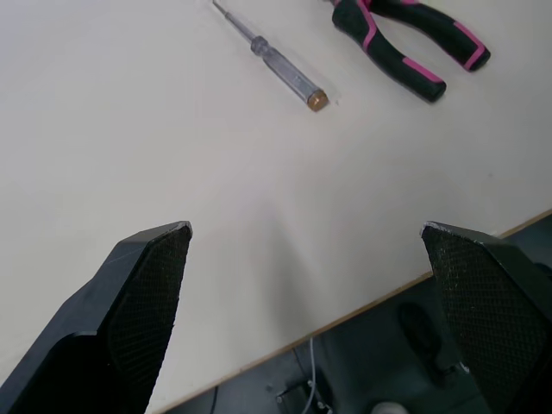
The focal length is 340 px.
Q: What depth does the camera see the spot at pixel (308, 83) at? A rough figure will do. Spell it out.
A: twenty-one centimetres
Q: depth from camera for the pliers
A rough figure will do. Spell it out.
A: twenty-one centimetres
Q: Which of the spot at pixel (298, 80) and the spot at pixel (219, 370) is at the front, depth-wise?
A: the spot at pixel (219, 370)
